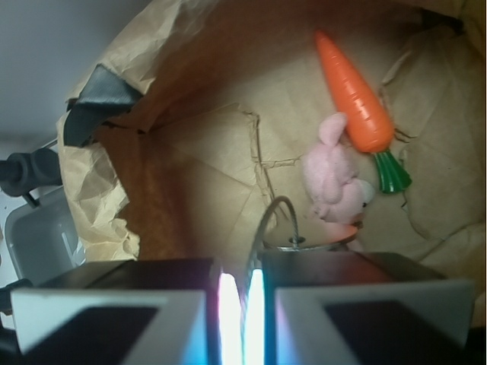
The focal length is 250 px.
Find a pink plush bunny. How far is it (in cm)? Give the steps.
Position in the image: (340, 197)
Edge pixels: (318, 135), (351, 223)
Span in pixels = √((351 − 318)² + (223 − 135)²) = 94 px
Actual span ≈ 6.3 cm
Distance = focal length × actual span / span in pixels = 250 × 6.3 / 94 = 16.8 cm
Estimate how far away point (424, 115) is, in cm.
17.5
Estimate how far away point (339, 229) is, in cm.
18.3
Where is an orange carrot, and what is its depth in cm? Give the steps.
Position in the image: (369, 125)
Edge pixels: (317, 31), (403, 189)
Span in pixels = √((403 − 317)² + (189 − 31)²) = 180 px
Actual span ≈ 12.9 cm
Distance = focal length × actual span / span in pixels = 250 × 12.9 / 180 = 17.9 cm
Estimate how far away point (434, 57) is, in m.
0.168
